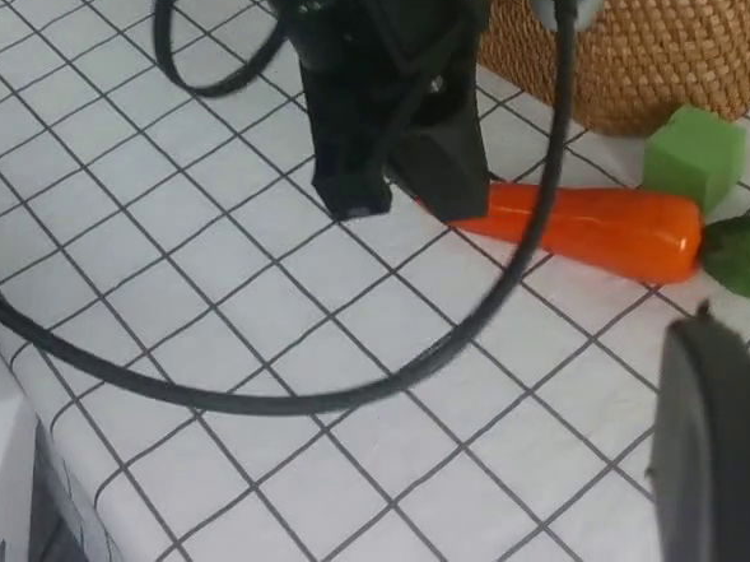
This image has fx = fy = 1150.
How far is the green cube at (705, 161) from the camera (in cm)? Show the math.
True span: about 4.8 cm
Opposite edges: (649, 138), (740, 176)
Span in the image = sqrt((740 - 649)^2 + (176 - 138)^2) = 99 px
Depth = focal length * true span / span in the image = 1150 * 4.8 / 99 = 55.8 cm
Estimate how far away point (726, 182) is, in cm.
56.6
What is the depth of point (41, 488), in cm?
58.9
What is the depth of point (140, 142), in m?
0.692
